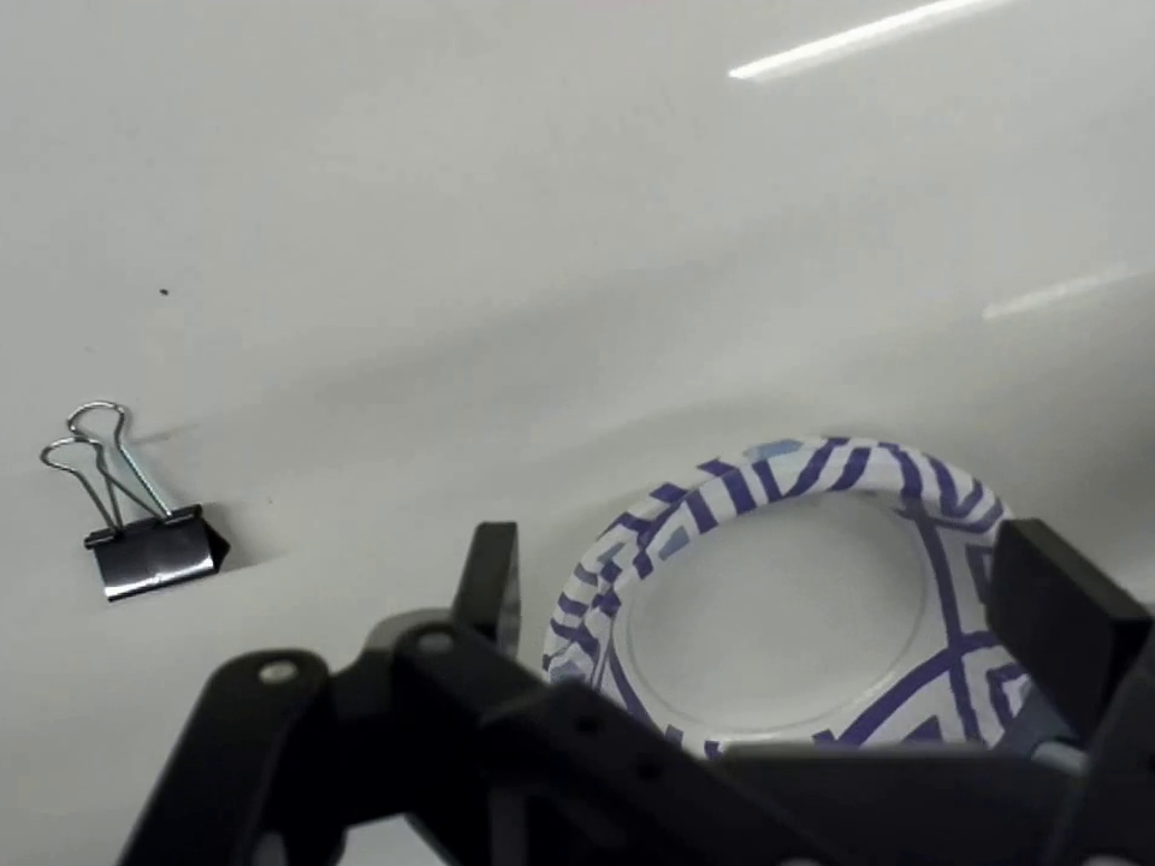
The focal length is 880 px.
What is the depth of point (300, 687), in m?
0.105
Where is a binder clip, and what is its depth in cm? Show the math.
Pixel: (158, 551)
Edges: (87, 403), (174, 584)
Apparent size = √((174 − 87)² + (584 − 403)²) = 201 px
Physical size ≈ 5.6 cm
Depth = focal length × physical size ÷ apparent size = 880 × 5.6 ÷ 201 = 24.5 cm
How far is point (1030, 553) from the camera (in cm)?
14.5
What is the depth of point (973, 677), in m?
0.295
